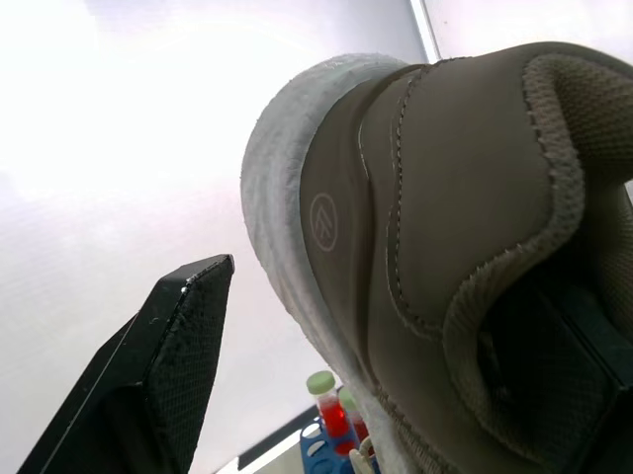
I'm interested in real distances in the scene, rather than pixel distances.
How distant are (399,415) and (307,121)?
0.087m

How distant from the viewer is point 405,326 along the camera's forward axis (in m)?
0.075

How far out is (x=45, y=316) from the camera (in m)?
0.563

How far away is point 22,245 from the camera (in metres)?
0.549

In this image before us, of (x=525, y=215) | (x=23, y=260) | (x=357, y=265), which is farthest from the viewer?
(x=23, y=260)

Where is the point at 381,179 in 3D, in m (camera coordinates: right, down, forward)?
(0.013, -0.012, 0.084)

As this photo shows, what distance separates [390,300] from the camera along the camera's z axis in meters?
0.078

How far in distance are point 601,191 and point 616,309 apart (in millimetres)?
21

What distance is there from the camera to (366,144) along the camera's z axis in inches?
3.59

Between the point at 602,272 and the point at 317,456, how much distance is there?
0.483 m

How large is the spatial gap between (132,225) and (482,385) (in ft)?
2.080

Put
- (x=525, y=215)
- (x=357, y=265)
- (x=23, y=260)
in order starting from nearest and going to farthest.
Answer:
1. (x=525, y=215)
2. (x=357, y=265)
3. (x=23, y=260)

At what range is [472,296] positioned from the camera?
0.216 ft

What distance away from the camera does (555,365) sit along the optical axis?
0.066 metres

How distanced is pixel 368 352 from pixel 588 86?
0.225 ft

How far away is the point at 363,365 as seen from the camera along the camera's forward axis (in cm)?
10.0

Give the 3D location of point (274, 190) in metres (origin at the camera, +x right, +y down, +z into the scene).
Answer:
(-0.014, -0.015, 0.125)

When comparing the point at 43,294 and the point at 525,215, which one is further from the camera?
the point at 43,294

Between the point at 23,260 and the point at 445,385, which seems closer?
the point at 445,385

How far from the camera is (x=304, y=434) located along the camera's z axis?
0.518 metres

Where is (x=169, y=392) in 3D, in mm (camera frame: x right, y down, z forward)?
(-25, 26, 65)

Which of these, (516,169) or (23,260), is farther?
(23,260)

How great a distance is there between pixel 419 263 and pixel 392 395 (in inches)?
1.52
